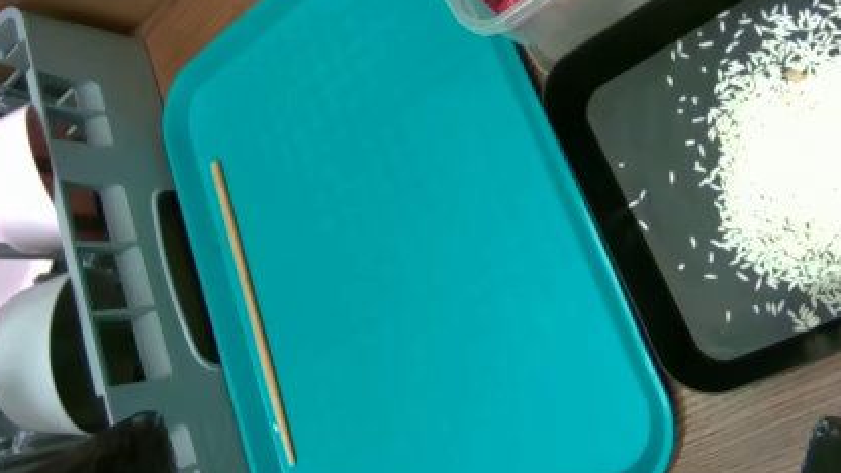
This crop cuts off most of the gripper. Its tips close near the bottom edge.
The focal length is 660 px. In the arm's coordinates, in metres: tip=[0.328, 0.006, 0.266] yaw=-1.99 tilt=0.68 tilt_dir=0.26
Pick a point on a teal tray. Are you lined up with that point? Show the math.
Teal tray: at (476, 395)
Where the gripper would land if lowered straight down: (729, 318)
Gap right in the picture ≈ -0.148 m
Gap up in the picture ≈ -0.054 m
Picture right, in the arm's axes = (cos(yaw), sin(yaw)) = (cos(-1.99), sin(-1.99)) = (-0.407, -0.913)
Picture up, in the arm's axes = (-sin(yaw), cos(yaw)) = (0.913, -0.407)
Move = gap right * picture right + gap up * picture up = -0.148 * (-0.407, -0.913) + (-0.054) * (0.913, -0.407) = (0.011, 0.157) m
New position = tip + move = (0.328, 0.006) + (0.011, 0.157) = (0.339, 0.163) m
Length of the move = sqrt(0.011^2 + 0.157^2) = 0.157 m
Lined up (within 0.02 m)? 0.157 >= 0.02, so no
